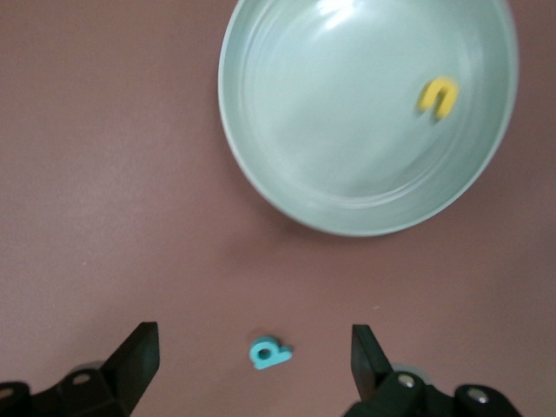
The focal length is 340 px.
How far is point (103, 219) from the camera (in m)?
0.255
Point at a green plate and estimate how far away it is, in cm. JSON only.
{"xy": [325, 80], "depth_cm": 23.8}
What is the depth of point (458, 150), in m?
0.247
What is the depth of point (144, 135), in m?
0.244
